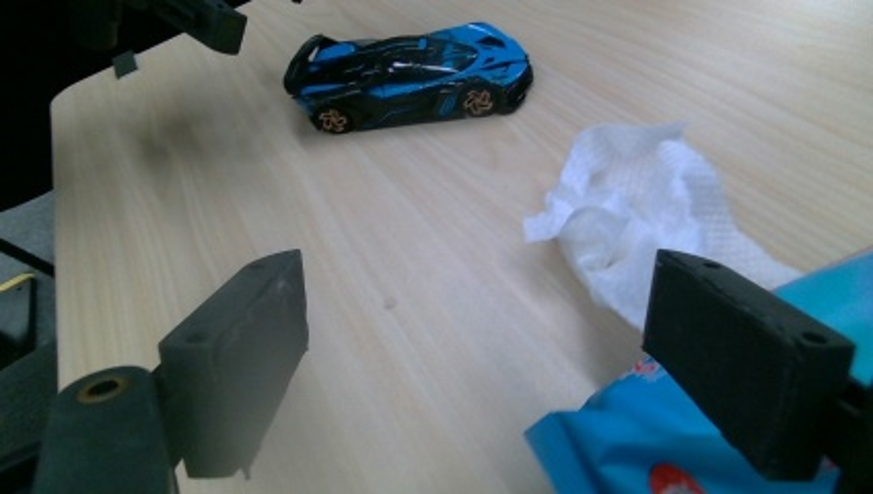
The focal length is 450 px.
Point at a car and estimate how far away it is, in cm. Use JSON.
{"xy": [412, 79], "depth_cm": 26.3}
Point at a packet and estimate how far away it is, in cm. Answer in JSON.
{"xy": [657, 433], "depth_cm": 10.3}
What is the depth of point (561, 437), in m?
0.12
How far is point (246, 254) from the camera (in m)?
0.24
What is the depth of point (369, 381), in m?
0.18
